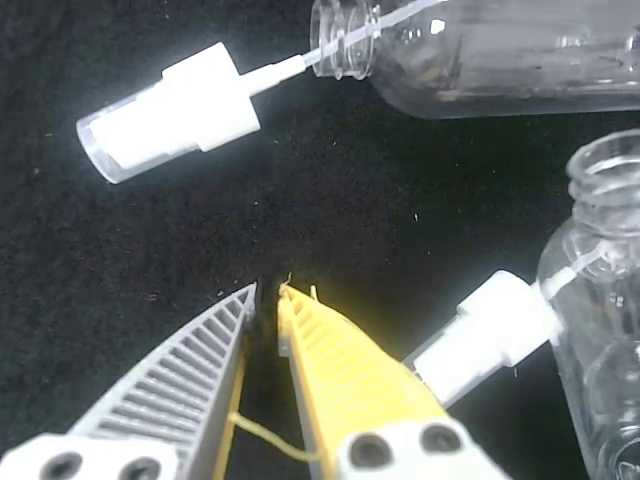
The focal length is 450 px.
More than 3 inches between the camera and the spot at pixel (370, 321)? Return JSON.
=> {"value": true}
Can you estimate how far the spot at pixel (363, 348) is from the spot at pixel (429, 375) in inches? No need to be exact. Return JSON.
=> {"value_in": 1}
Please report the distance between the lens and the spot at pixel (344, 218). (in inches) No need to be exact. Return JSON.
=> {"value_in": 5}
Please report the distance between the lens and the spot at pixel (363, 348). (in inches) No need to be exact. Return JSON.
=> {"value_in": 4}
Give the depth of the spot at pixel (53, 188) relative to the camera. (in inches) No need to be exact. Return JSON.
=> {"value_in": 5}
How far is the spot at pixel (247, 291) from where the picture was taken in inches? No need to be exact. Return JSON.
=> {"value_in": 5}
What distance separates the spot at pixel (429, 375) from the camera in inches? No need to be exact. Return JSON.
=> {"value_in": 5}
What's the depth of the spot at pixel (124, 370) in this frame in inches? No need to be exact. Return JSON.
=> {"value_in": 5}
